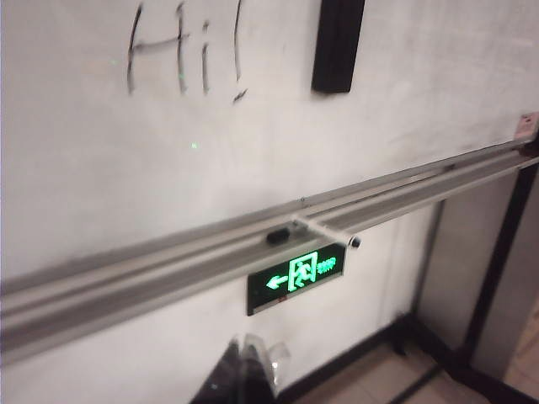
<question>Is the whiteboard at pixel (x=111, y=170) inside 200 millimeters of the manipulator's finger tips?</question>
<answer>nope</answer>
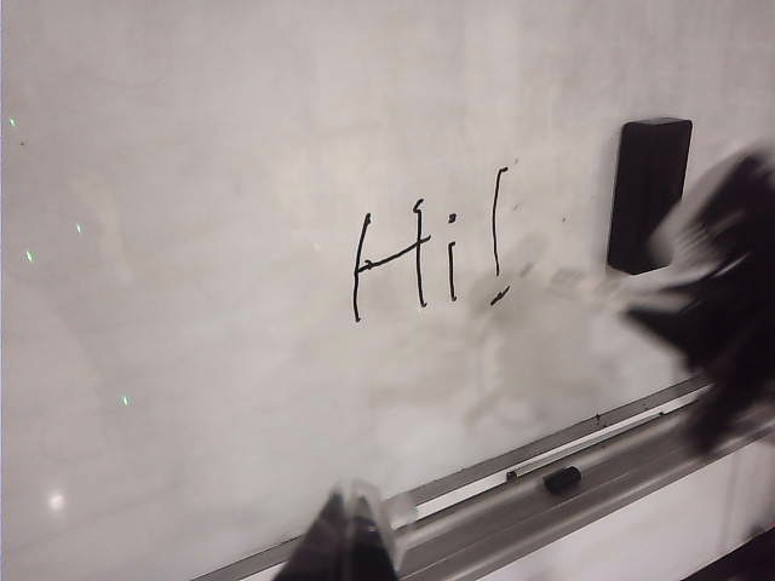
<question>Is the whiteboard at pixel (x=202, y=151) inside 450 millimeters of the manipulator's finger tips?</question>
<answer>yep</answer>
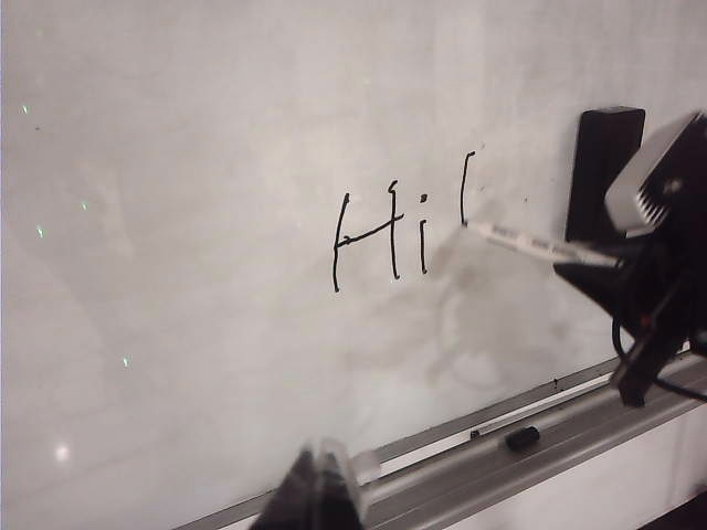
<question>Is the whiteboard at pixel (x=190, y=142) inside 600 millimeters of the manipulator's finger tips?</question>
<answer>yep</answer>
